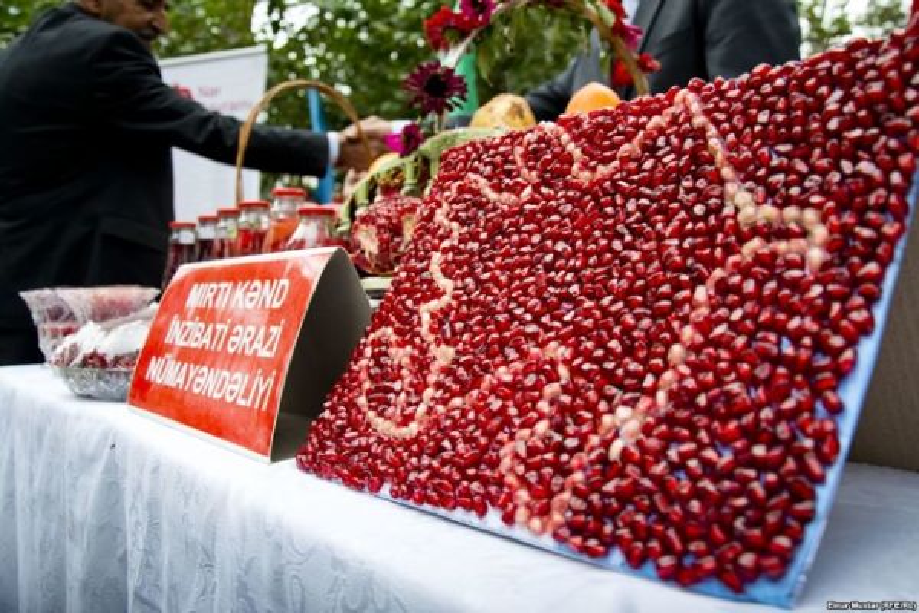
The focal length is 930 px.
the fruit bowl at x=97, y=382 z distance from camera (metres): 1.31
